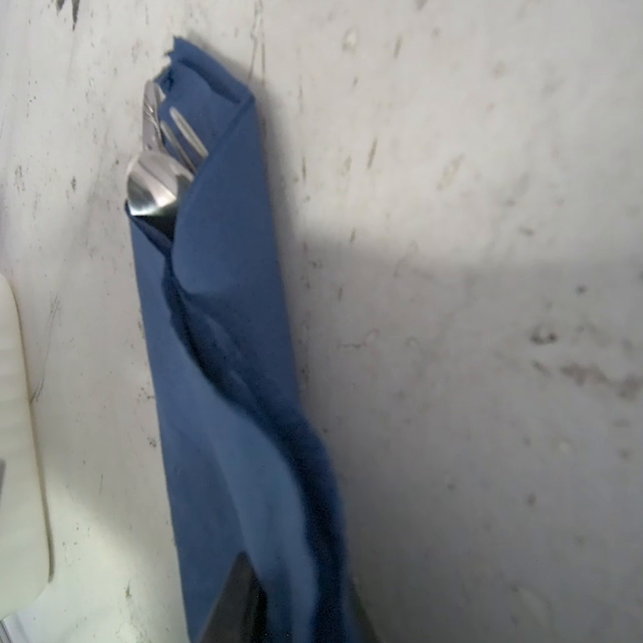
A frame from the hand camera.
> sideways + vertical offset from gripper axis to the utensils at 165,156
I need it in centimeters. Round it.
left: 3 centimeters / up: 8 centimeters
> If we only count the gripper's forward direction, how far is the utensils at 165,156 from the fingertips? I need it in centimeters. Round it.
5 centimeters
